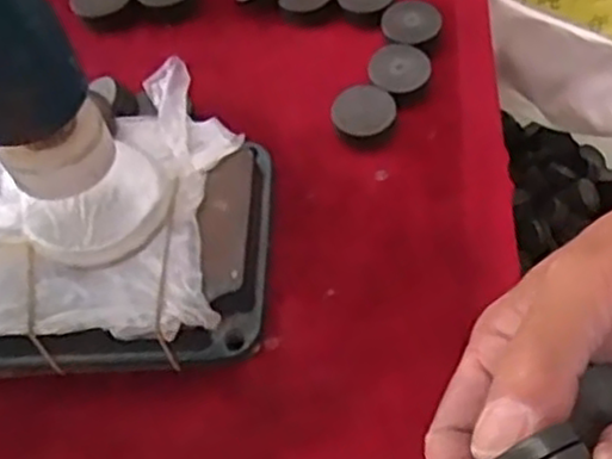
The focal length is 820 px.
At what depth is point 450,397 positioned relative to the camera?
0.265 meters

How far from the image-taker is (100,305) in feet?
1.162

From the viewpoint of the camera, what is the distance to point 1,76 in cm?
27.1

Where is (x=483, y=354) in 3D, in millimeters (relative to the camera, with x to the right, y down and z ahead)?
(59, 42, 267)

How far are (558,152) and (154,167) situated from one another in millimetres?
507

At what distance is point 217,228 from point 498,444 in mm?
194

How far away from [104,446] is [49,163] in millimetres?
123

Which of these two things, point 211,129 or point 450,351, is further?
point 211,129

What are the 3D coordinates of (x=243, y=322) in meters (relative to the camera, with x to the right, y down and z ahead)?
(-0.026, 0.041, 0.372)

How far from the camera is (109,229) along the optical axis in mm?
358

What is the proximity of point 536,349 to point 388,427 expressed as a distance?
0.142 m

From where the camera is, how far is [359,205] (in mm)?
410

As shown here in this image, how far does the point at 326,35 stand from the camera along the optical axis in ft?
1.528

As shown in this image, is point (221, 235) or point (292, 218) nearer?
point (221, 235)

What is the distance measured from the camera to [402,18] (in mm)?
455

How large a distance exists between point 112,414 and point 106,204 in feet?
0.291

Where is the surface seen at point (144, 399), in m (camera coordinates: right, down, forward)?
(-0.066, 0.073, 0.368)

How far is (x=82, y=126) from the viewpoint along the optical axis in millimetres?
316

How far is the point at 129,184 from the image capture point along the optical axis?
0.367 meters

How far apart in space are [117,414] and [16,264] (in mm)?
76
